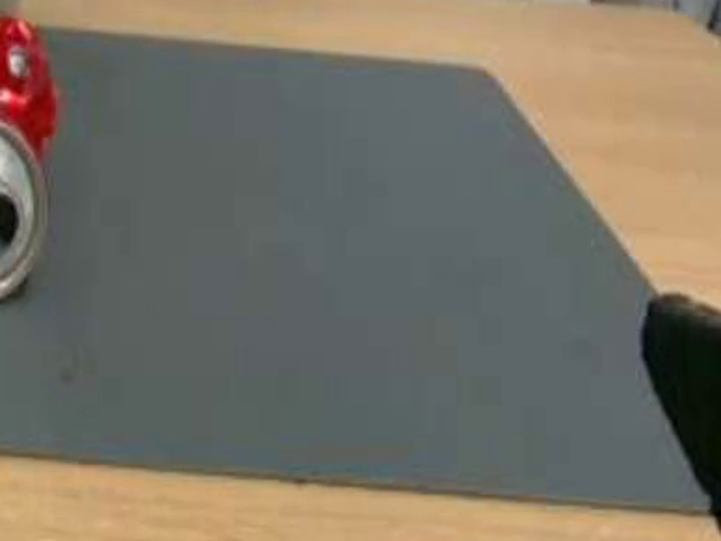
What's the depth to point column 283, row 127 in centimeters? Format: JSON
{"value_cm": 50.8}

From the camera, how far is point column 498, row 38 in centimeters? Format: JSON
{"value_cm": 76.8}

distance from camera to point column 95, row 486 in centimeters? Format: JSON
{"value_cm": 25.1}

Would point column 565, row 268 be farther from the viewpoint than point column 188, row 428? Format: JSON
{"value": true}

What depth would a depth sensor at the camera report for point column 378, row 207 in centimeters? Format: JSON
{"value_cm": 45.0}

